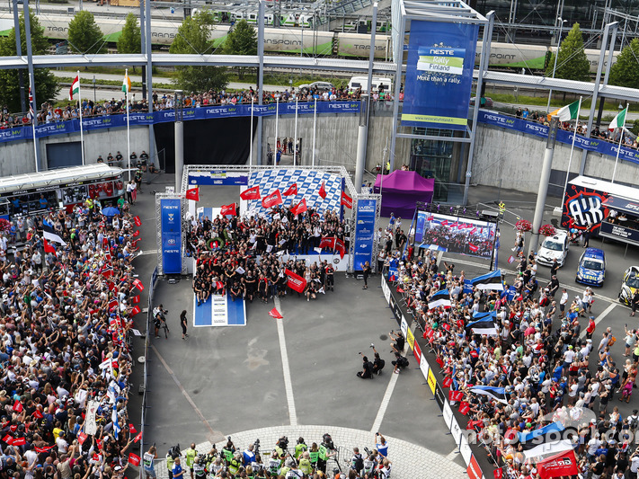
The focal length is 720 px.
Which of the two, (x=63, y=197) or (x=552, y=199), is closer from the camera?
(x=63, y=197)

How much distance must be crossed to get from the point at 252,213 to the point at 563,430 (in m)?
19.1

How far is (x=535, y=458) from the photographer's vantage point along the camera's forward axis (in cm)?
1951

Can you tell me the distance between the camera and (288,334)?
95.6 feet

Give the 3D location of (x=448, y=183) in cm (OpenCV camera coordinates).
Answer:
(801, -345, 4463)

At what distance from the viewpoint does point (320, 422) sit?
78.0 feet

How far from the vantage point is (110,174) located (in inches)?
1531

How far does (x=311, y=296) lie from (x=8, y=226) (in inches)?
577

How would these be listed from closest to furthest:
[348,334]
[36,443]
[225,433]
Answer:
[36,443], [225,433], [348,334]

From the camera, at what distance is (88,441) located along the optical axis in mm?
19925

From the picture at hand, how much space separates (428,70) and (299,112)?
9.61m

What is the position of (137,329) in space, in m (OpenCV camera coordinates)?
(-7.11, 3.50, 27.95)

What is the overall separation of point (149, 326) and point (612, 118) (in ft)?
155

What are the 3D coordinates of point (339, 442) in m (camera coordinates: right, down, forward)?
(0.63, 6.44, 22.82)

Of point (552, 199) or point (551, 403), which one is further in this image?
point (552, 199)

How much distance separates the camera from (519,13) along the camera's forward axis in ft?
230

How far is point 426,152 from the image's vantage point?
150 ft

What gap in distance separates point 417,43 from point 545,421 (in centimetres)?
2665

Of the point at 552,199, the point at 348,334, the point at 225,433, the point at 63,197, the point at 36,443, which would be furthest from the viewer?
the point at 552,199

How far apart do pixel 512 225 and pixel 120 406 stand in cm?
2734

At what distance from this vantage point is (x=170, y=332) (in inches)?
1135

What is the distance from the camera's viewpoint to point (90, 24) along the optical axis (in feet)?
193

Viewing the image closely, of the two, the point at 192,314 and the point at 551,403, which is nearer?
the point at 551,403
